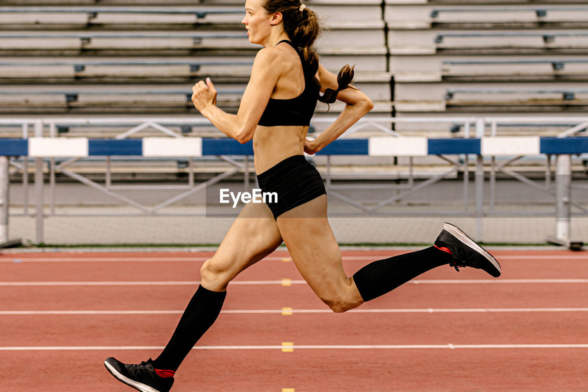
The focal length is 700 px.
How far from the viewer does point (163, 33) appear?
51.9 ft

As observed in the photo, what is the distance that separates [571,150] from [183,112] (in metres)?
9.47

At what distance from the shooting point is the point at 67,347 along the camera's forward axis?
403cm

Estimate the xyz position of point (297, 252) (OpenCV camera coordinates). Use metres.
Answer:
(0.02, 0.22, 2.77)

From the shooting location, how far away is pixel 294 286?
5.86m

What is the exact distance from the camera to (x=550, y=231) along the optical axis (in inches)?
370

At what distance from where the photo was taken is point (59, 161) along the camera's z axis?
14.5 metres

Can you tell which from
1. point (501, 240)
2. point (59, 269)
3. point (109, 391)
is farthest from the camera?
point (501, 240)

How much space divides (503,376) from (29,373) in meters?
2.38

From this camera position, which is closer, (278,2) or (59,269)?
(278,2)

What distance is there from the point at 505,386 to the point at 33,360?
2.45 metres

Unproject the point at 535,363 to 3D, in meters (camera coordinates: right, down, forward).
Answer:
(1.28, 0.89, 3.73)

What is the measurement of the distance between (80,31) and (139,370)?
14.3m

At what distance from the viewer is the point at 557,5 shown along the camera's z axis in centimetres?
1600

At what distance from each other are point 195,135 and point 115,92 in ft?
7.92

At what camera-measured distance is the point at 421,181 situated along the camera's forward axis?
1442cm

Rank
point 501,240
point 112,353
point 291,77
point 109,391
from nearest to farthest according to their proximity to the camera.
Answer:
point 291,77, point 109,391, point 112,353, point 501,240

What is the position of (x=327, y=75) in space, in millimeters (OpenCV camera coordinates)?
(144, -521, 3031)

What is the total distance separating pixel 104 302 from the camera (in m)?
5.26

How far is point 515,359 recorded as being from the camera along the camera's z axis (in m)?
3.79

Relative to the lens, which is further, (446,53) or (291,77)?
(446,53)

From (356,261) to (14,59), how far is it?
38.3 ft

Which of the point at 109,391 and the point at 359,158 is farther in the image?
the point at 359,158
